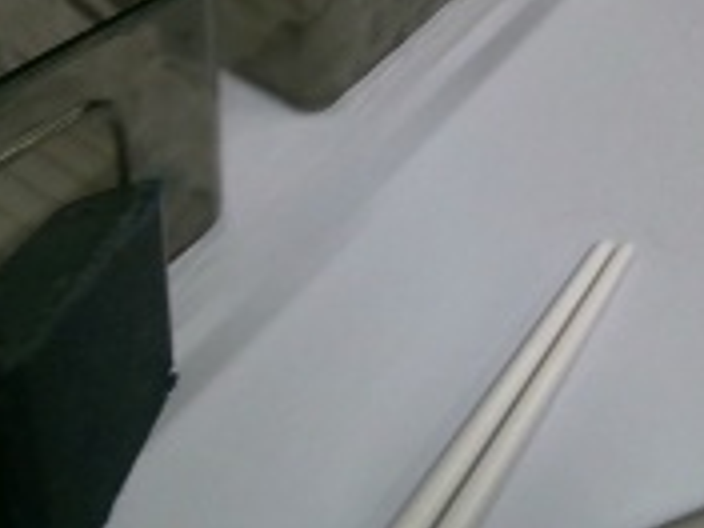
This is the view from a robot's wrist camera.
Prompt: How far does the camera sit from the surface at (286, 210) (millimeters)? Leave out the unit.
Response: 239

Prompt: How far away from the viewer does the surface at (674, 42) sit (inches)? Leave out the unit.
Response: 11.8

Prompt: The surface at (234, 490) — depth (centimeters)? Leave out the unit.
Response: 19.0

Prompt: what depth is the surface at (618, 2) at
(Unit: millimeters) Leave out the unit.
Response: 312

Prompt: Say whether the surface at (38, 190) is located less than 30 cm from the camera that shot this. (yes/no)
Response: Yes

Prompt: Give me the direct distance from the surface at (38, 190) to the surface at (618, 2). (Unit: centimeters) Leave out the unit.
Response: 22.6

